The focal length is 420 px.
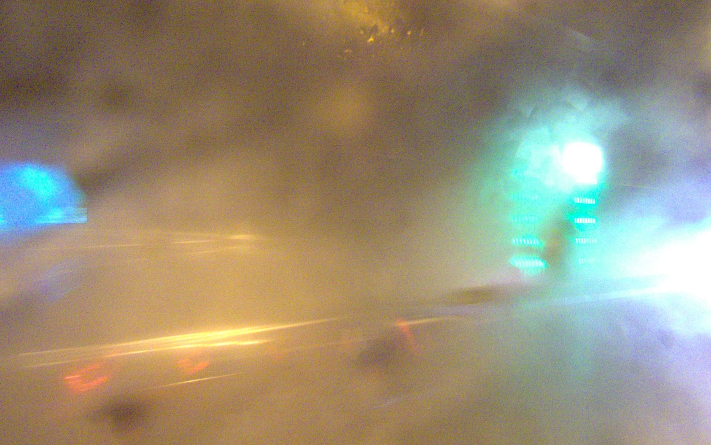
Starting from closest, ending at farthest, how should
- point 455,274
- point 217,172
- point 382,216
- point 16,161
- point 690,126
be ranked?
point 16,161 < point 217,172 < point 382,216 < point 455,274 < point 690,126

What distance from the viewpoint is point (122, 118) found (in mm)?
5436

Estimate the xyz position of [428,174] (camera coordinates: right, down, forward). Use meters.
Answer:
(1.44, -0.92, 8.31)

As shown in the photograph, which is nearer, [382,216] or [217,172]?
[217,172]

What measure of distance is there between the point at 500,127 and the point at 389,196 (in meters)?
3.33

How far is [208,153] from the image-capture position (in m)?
6.02

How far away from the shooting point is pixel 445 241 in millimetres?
8556

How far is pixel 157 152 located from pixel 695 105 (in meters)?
13.8

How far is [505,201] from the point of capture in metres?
9.56

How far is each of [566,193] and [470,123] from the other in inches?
149

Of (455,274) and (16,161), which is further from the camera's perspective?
(455,274)

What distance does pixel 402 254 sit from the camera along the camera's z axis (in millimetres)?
7850

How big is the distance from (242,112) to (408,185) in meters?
3.40

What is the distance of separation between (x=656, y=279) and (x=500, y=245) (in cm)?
439

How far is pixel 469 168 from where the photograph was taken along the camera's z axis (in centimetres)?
887

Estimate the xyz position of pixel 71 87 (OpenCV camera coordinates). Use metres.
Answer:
(-3.55, -1.62, 5.08)

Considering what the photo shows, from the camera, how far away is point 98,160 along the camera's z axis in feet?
17.4

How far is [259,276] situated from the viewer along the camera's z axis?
1.91 metres

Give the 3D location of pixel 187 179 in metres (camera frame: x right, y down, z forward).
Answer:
(-2.40, -0.60, 5.88)

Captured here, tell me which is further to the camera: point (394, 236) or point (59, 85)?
point (394, 236)

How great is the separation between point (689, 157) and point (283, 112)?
14.2 meters

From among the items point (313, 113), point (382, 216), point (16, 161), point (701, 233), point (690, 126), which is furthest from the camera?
point (701, 233)

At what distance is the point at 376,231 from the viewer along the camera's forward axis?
302 inches
